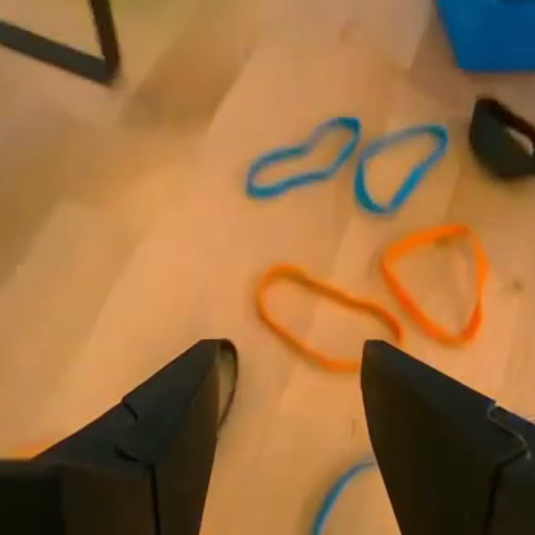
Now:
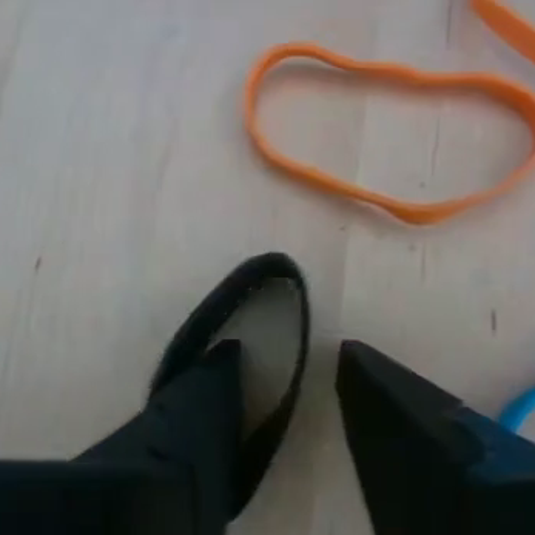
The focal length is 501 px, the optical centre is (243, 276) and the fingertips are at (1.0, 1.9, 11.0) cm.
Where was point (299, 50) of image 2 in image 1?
[292, 268]
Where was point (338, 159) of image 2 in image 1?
[299, 327]
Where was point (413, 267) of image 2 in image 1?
[323, 388]
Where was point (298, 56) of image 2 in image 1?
[291, 271]
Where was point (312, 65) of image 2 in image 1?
[296, 276]
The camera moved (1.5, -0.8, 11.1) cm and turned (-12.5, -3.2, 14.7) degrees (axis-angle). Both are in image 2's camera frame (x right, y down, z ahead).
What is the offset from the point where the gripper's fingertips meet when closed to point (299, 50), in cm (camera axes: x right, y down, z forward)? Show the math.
Same point in image 1: (292, 268)
Lens distortion: small
Without the rotation = (292, 268) rotated by (12.5, 3.2, -14.7) degrees = (304, 141)
Shift in y = 141 - 50 = 91 px
Pixels from centre = 141 - 276 = -135 px
Depth = (focal length × move down - pixels from centre × move ahead) / shift = (501 × (-0.8) - (-135) × 11.1) / 91 = (-400.8 - (-1498.5)) / 91 = 1097.7 / 91 = 12.1 cm
Right of the camera = (x - centre x) × depth / focal length = (299 - 243) × 12.1 / 501 = 1.4 cm
Down from the camera = (y - centre y) × depth / focal length = (50 - 276) × 12.1 / 501 = -5.5 cm
Offset = (right, down, depth) - fingertips = (1.4, -5.5, 12.1) - (1.0, 1.9, 11.0) = (0.4, -7.4, 1.1) cm
Would the fingertips close on that exact spot? no
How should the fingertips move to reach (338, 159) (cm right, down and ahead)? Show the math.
Same point in image 1: (299, 327)
Lens distortion: small
Without the rotation = (299, 327) rotated by (12.5, 3.2, -14.7) degrees = (325, 199)
Shift in y = 199 - 159 = 40 px
Pixels from centre = 199 - 276 = -77 px
Depth = (focal length × move down - pixels from centre × move ahead) / shift = (501 × (-0.8) - (-77) × 11.1) / 40 = (-400.8 - (-854.7)) / 40 = 453.9 / 40 = 11.3 cm
Right of the camera = (x - centre x) × depth / focal length = (338 - 243) × 11.3 / 501 = 2.1 cm
Down from the camera = (y - centre y) × depth / focal length = (159 - 276) × 11.3 / 501 = -2.6 cm
Offset = (right, down, depth) - fingertips = (2.1, -2.6, 11.3) - (1.0, 1.9, 11.0) = (1.1, -4.5, 0.3) cm
Would the fingertips close on that exact spot? no
